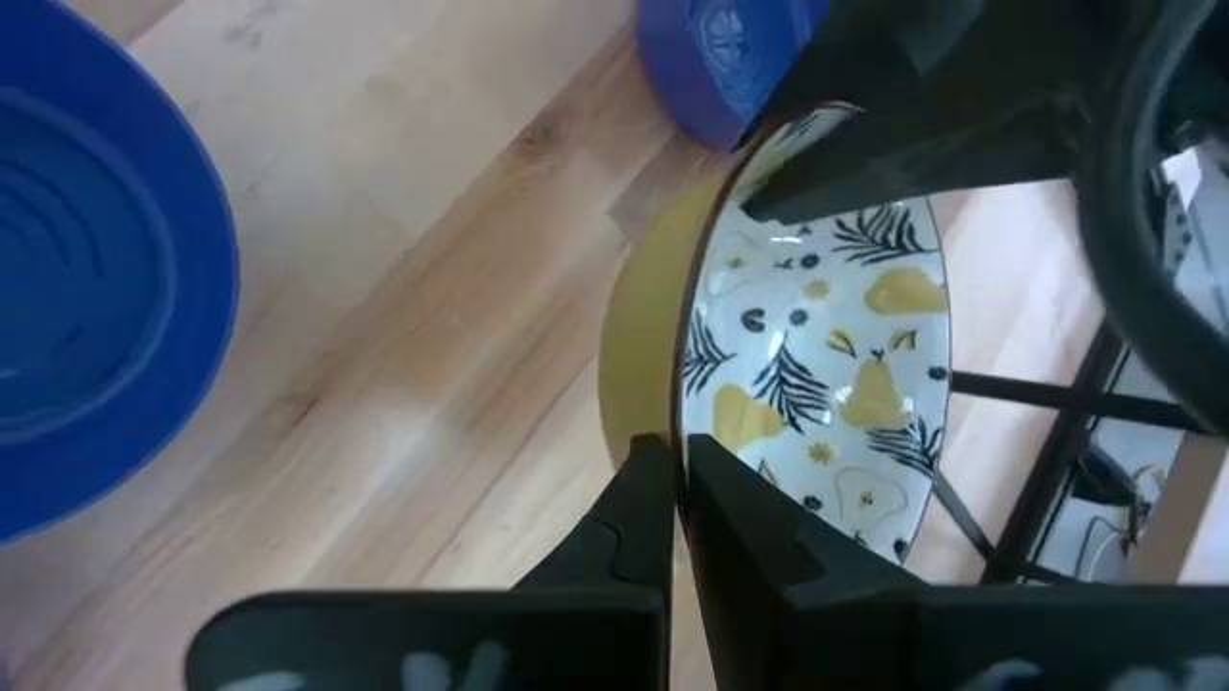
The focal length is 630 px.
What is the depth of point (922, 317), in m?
0.167
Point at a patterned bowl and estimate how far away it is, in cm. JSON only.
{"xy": [778, 333], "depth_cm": 16.9}
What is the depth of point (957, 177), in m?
0.138
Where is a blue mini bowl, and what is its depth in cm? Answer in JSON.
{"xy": [118, 229], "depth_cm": 16.1}
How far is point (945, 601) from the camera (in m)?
0.035
